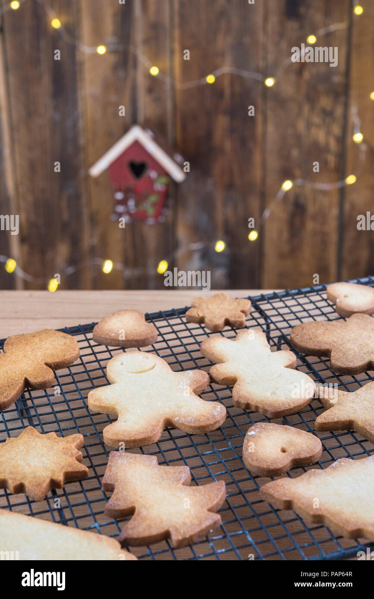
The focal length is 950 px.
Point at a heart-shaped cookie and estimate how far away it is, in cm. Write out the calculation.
Pixel: (125, 330)
Opposite edges: (93, 330), (156, 330)
Apparent size = 156 − 93 = 63 px
True size ≈ 5.1 cm
Distance from the camera = focal length × true size ÷ apparent size = 950 × 5.1 ÷ 63 = 76.9 cm
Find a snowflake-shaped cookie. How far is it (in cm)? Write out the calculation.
Pixel: (218, 312)
Opposite edges: (186, 313), (250, 311)
Apparent size = √((250 − 186)² + (313 − 311)²) = 64 px
True size ≈ 5.3 cm
Distance from the camera = focal length × true size ÷ apparent size = 950 × 5.3 ÷ 64 = 78.7 cm
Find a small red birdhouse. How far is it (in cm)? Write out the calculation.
Pixel: (139, 175)
Opposite edges: (129, 130), (150, 221)
Apparent size = √((150 − 129)² + (221 − 130)²) = 93 px
True size ≈ 11.2 cm
Distance from the camera = focal length × true size ÷ apparent size = 950 × 11.2 ÷ 93 = 114.4 cm
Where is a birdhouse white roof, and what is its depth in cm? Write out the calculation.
Pixel: (147, 146)
Opposite edges: (107, 151), (185, 173)
Apparent size = √((185 − 107)² + (173 − 151)²) = 81 px
True size ≈ 9.5 cm
Distance from the camera = focal length × true size ÷ apparent size = 950 × 9.5 ÷ 81 = 111.4 cm
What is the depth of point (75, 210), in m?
1.199
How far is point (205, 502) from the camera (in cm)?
59.3
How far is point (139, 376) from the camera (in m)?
0.704
